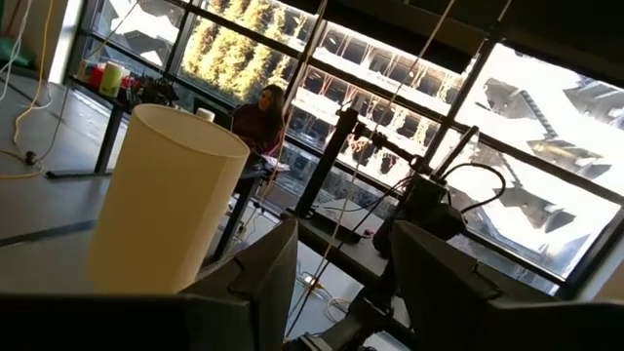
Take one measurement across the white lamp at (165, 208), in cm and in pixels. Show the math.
Physical span ~ 14.6 cm
Edges: (108, 190), (217, 225)
Apparent span = sqrt((217 - 108)**2 + (225 - 190)**2) = 114 px
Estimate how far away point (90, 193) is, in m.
2.385
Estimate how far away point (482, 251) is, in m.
3.106
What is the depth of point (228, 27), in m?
3.561
